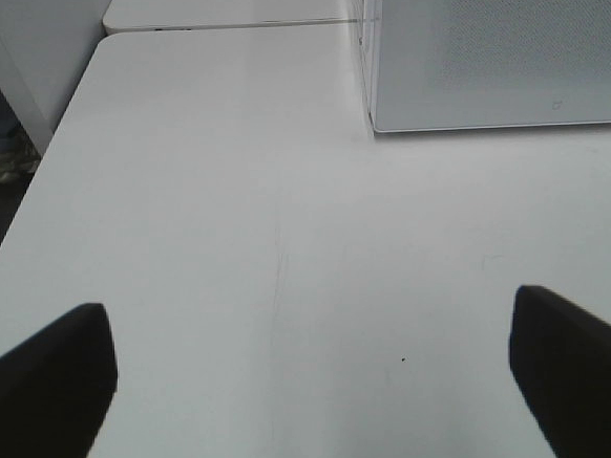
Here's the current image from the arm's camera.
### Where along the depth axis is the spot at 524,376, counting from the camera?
11.7 cm.

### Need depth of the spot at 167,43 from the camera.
68.5 cm.

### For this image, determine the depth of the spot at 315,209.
48.5 cm.

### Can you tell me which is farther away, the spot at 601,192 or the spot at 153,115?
The spot at 153,115.

